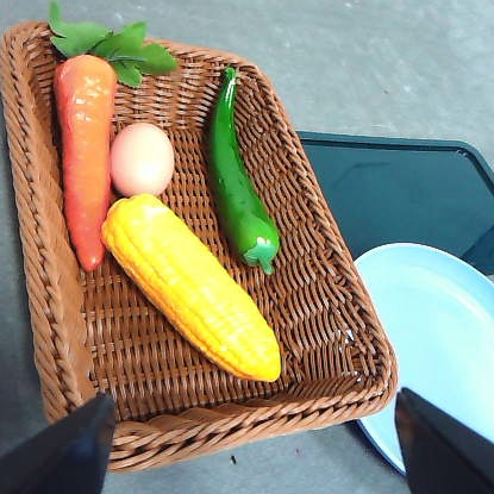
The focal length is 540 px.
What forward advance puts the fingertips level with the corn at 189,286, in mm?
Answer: ~179 mm
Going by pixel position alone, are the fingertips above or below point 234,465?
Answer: Above
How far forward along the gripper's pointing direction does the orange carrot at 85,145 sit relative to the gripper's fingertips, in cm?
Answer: ~24.0 cm
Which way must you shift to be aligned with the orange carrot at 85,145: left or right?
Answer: Left
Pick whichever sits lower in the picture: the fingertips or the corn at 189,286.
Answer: The fingertips
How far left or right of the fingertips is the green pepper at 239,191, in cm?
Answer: Left: 1.3 cm
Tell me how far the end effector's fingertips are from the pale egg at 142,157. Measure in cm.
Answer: ~26.6 cm
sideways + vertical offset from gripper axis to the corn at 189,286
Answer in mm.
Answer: Left: 39 mm, down: 42 mm
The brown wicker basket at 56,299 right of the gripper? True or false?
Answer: False
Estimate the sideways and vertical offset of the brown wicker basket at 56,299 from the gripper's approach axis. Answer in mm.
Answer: Left: 97 mm, down: 31 mm
